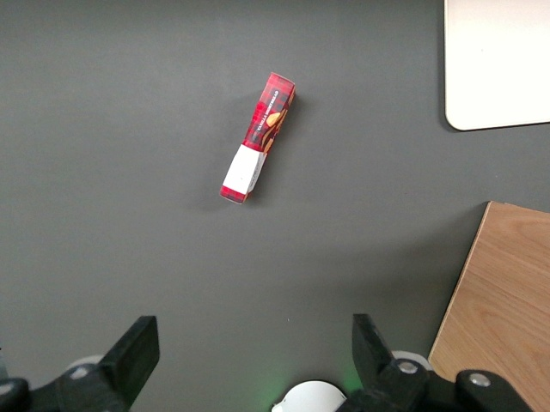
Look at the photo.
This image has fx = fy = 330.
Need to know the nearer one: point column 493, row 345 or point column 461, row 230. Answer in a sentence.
Out of point column 493, row 345 and point column 461, row 230, closest to the camera is point column 493, row 345.
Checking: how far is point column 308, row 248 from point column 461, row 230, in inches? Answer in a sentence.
The distance separating point column 308, row 248 and point column 461, row 230 is roughly 11.8 in.
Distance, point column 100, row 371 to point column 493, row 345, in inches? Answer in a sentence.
The segment joining point column 100, row 371 and point column 493, row 345 has a length of 24.1 in.
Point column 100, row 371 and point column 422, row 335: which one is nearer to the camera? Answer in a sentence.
Point column 100, row 371 and point column 422, row 335 differ in depth, and the closer of them is point column 100, row 371.
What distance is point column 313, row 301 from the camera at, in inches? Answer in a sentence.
Measured from the camera, point column 313, row 301 is 26.8 in away.
